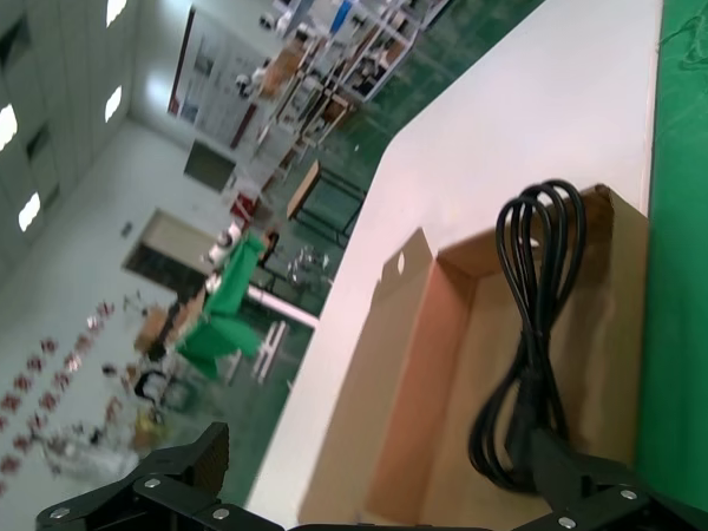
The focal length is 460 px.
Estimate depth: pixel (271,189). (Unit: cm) Roughly 653.2cm.
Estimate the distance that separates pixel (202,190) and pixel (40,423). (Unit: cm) I'd say 373.9cm.
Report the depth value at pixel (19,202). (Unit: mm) About 5587mm from the camera.
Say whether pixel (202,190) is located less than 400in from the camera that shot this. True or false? True.
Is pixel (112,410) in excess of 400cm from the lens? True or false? True.
